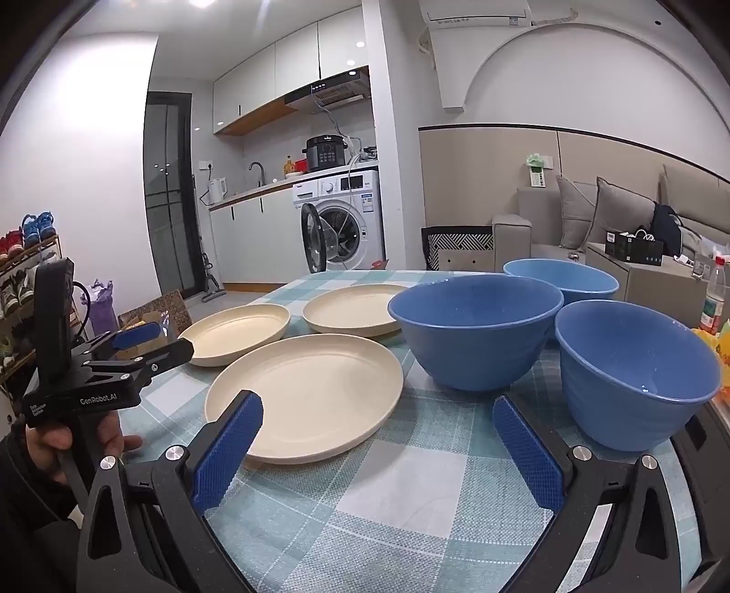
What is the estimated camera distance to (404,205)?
157.0 cm

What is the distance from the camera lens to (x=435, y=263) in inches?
82.78

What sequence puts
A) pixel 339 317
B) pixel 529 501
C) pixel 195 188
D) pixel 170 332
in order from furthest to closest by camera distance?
pixel 195 188 > pixel 170 332 > pixel 339 317 > pixel 529 501

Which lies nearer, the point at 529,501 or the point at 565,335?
the point at 529,501

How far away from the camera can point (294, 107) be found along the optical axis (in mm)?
1788

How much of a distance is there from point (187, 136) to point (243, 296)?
172.8 cm

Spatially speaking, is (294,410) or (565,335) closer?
(565,335)

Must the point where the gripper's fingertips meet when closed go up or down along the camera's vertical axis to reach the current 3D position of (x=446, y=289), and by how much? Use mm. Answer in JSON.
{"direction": "up", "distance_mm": 68}

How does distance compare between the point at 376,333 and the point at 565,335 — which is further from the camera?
the point at 376,333

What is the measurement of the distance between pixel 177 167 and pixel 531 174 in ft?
9.671

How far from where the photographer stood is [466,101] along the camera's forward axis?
1.535 meters

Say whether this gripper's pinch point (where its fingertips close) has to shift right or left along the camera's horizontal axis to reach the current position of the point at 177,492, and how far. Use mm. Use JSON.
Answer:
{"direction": "left", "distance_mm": 52}

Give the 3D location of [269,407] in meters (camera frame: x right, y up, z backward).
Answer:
(-0.105, -0.088, -0.246)

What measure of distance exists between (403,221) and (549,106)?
4.763ft

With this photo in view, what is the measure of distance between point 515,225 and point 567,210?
2.070 feet

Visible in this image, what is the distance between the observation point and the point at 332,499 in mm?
157

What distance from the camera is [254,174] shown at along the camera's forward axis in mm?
2481

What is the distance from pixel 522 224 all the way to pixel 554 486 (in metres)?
1.297

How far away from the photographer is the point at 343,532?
0.132m

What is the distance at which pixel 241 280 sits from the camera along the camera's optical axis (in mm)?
2416

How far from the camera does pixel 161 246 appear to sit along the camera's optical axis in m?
1.878

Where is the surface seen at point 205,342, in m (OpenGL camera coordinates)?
(-0.287, -0.044, -0.401)

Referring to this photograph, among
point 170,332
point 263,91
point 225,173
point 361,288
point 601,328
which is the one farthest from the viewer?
point 225,173

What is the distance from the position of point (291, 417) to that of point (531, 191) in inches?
75.60

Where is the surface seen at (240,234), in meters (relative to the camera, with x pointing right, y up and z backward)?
(-1.217, 0.719, -2.196)

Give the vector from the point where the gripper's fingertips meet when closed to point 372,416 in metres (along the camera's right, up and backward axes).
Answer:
(-0.006, -0.047, -0.093)

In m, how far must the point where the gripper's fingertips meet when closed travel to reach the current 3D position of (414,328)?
0.087
